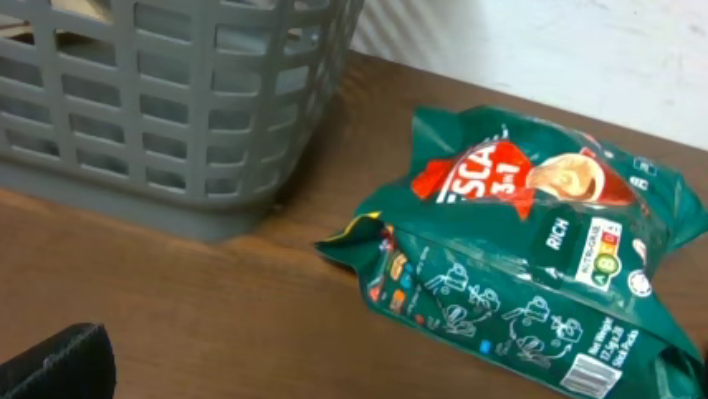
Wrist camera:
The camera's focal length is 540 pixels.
**How far does the spot at <444, 134> lie from the point of view of this shot? [centimetres] Use a full sentence.**
Looking through the camera, the spot at <444, 134> is about 42.9 centimetres away.

**The spot at <159, 176> is how far from the camera? [centimetres] Use a full sentence.**
The distance between the lens and the spot at <159, 176> is 30.3 centimetres.

**Does the spot at <245, 194> sit beyond the 15 centimetres mark from the camera? (Y/N)**
Y

**Quick one: depth of the spot at <100, 45>? [centimetres] Use a full sentence.**
The spot at <100, 45> appears at a camera distance of 25.1 centimetres.

**what's the gap in depth from the spot at <589, 307> to the spot at <492, 131>
[centimetres] Use a full sentence.**
The difference in camera distance, the spot at <492, 131> minus the spot at <589, 307>, is 14.9 centimetres.

**How far does the camera sit from the spot at <339, 386>? [centimetres] Use a full sentence.**
The spot at <339, 386> lies at roughly 27.9 centimetres from the camera.

**What is the Euclidean distance between the spot at <159, 176> and the spot at <100, 45>? [centimetres] Use a full sentence.**
The actual distance between the spot at <159, 176> and the spot at <100, 45> is close to 7.7 centimetres.

